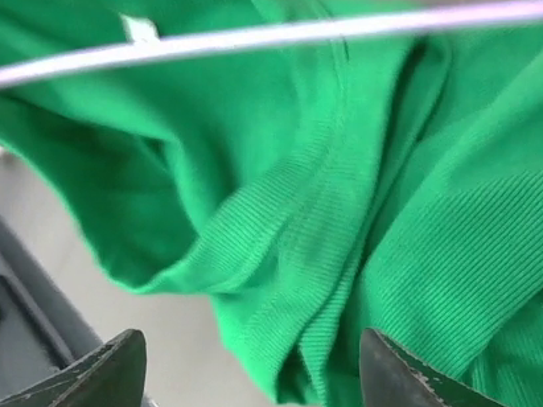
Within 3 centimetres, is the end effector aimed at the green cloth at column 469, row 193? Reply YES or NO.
NO.
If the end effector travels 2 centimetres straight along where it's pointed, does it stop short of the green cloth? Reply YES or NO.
YES.
